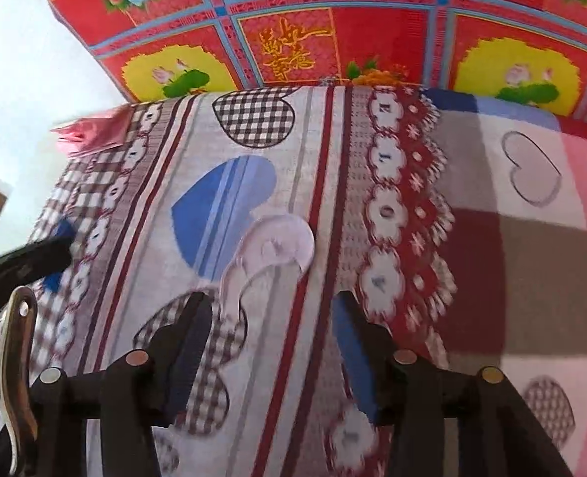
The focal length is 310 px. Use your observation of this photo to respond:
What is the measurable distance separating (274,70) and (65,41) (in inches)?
8.14

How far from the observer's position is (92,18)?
0.154 metres

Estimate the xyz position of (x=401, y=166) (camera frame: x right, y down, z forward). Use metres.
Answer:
(0.063, -0.041, 0.168)

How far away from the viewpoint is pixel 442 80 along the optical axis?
0.181 m

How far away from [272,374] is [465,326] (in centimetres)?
9.5

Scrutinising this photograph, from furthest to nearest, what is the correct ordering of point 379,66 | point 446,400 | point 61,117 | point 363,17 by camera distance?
point 61,117
point 379,66
point 363,17
point 446,400

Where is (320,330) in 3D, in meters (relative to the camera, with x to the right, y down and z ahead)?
(0.013, 0.043, 0.141)

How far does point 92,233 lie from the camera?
0.642ft

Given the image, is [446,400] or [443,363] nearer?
[446,400]

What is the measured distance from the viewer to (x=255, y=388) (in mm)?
134

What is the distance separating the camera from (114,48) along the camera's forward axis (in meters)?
0.187

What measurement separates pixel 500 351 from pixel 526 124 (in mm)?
154

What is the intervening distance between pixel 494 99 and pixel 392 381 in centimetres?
20.7

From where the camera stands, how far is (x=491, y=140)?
161 mm

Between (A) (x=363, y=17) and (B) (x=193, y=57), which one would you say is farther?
(B) (x=193, y=57)

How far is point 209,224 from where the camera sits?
0.582 ft

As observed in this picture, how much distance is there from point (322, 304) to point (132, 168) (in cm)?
17.9

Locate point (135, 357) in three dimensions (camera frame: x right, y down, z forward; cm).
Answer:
(-4.4, 3.4, 7.4)

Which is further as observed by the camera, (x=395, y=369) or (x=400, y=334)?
(x=400, y=334)

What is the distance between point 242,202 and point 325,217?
5.1 cm

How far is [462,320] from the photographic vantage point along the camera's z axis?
127 millimetres

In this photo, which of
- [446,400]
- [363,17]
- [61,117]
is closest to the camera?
[446,400]

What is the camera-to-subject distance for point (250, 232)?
169mm
